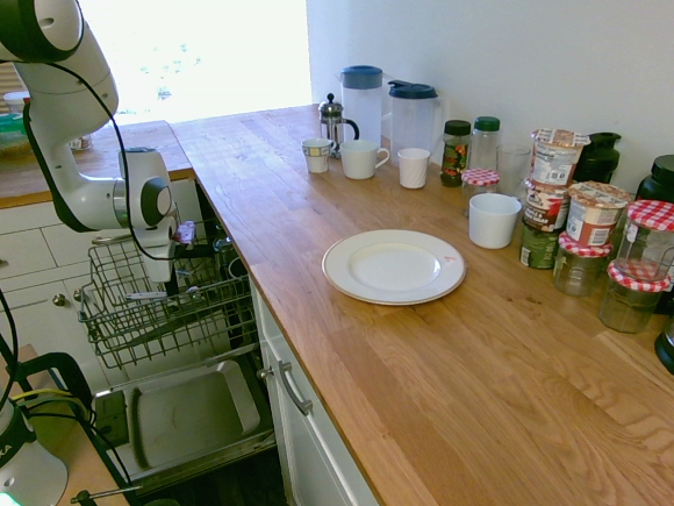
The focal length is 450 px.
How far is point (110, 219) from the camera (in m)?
0.810
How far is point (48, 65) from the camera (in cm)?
57.7
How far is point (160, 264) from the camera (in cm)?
91.4
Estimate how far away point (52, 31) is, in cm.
47.7
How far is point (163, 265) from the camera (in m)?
0.916
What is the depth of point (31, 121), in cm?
66.4
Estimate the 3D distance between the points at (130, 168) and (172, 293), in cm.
32.6
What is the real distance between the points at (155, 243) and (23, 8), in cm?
50.3
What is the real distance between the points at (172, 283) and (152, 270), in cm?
12.1
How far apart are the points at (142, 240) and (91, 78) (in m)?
0.347
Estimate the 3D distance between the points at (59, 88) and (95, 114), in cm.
5.4
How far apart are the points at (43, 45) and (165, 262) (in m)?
0.495
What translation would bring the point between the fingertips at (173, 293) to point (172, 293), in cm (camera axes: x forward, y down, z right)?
-1.2, -0.1, 0.2
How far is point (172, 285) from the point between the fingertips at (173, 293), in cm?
3.5
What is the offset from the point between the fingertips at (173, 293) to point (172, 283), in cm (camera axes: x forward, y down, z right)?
-3.2, -2.6, 1.1
